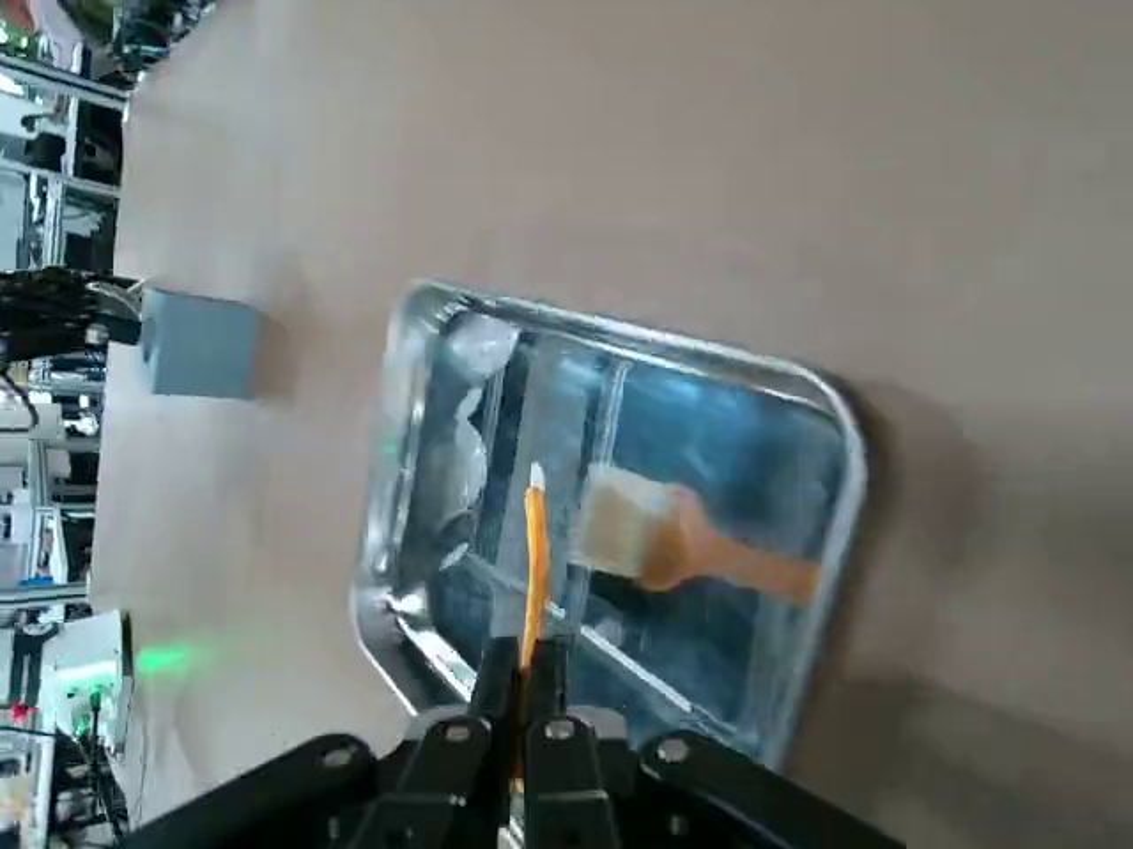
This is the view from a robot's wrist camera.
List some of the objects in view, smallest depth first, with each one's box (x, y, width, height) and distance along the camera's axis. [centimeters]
- wooden paint brush: [572, 465, 248, 140]; 24.1 cm
- metal tray: [352, 281, 514, 487]; 33.6 cm
- gray box: [140, 288, 120, 112]; 61.4 cm

